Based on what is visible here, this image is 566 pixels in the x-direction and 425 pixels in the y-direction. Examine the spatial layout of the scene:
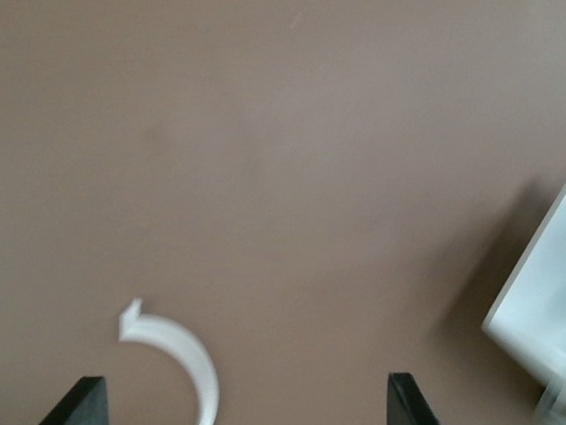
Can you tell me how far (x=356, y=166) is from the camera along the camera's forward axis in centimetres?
55.4

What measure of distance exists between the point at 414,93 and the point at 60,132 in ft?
1.323

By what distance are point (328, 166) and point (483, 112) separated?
8.98 inches

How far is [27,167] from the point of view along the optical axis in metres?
0.455

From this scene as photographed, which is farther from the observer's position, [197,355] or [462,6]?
[462,6]

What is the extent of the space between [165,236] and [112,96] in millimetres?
153

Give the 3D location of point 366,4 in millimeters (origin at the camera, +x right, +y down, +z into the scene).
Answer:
(101, -251, 569)

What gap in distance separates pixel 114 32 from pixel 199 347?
0.335m

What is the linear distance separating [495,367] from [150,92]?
1.711 ft

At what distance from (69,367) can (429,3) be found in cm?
58.5

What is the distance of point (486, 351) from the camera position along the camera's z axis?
0.589 meters

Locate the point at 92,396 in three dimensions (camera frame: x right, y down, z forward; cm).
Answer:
(-5.6, 5.4, 13.9)

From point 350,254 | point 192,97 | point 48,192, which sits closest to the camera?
point 48,192

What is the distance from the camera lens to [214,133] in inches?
20.01

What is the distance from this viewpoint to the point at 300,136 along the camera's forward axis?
53.6 centimetres

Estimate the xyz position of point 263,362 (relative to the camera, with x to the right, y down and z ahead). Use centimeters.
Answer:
(-2.1, 16.0, 50.9)

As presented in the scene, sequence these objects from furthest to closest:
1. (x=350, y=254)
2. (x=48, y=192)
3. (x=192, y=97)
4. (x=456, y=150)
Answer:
(x=456, y=150), (x=350, y=254), (x=192, y=97), (x=48, y=192)

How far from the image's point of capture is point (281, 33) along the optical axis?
0.537 metres

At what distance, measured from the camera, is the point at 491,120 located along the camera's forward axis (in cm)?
61.1

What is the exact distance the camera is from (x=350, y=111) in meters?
0.556

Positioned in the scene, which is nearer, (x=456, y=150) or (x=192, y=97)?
(x=192, y=97)

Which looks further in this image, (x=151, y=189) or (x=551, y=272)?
(x=551, y=272)

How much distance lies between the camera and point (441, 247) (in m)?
0.580
